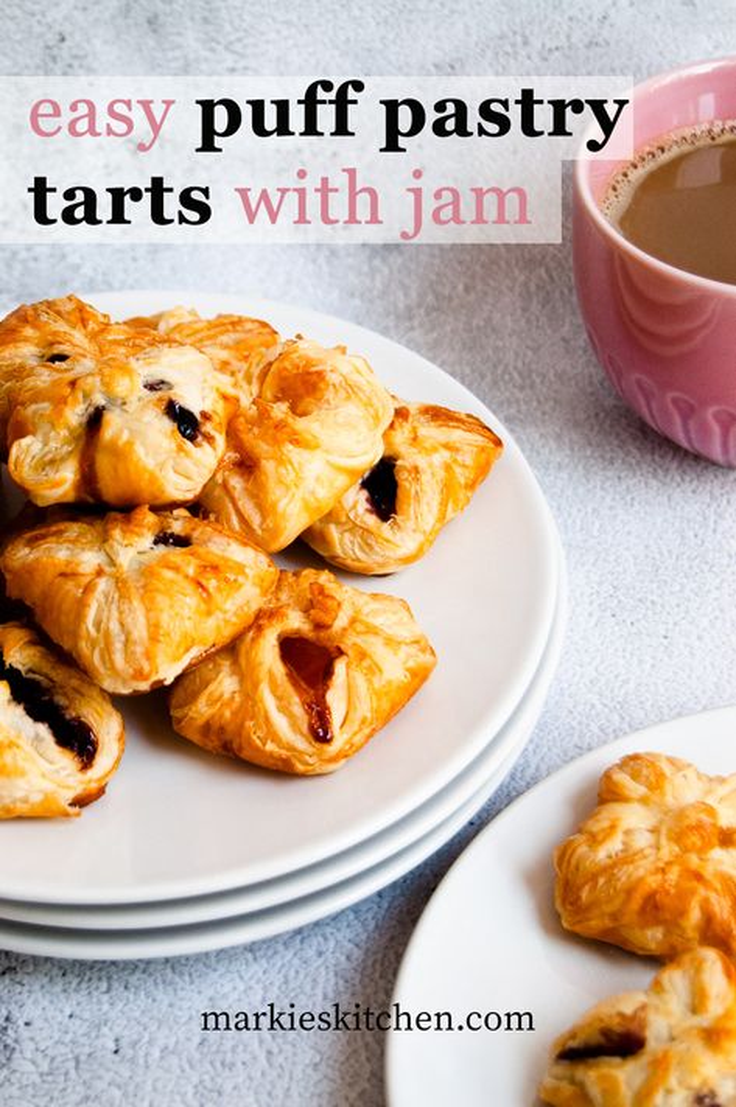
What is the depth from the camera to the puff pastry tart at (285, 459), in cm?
77.9
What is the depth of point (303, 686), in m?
0.746
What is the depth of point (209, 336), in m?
0.834
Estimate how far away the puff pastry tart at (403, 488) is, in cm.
80.4
